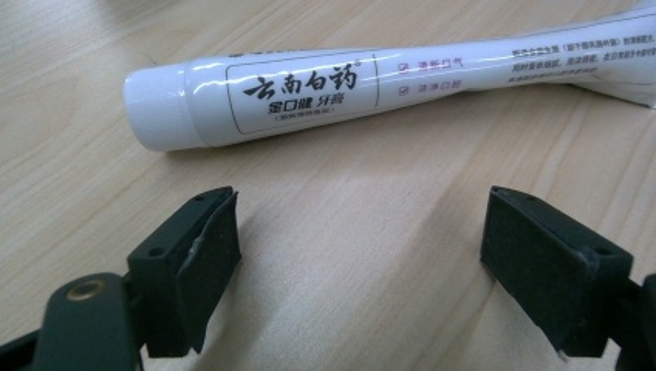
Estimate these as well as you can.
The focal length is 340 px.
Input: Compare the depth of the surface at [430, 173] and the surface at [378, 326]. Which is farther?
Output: That's the surface at [430, 173].
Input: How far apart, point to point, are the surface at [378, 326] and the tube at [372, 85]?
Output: The distance is about 71 millimetres.
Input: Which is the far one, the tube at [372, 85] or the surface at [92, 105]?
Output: The surface at [92, 105] is the more distant one.
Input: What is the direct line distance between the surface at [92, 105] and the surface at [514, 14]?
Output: Around 199 millimetres, point to point.
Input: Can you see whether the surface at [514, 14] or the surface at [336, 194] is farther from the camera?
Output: The surface at [514, 14] is further away.
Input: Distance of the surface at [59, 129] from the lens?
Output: It's 129 millimetres away.
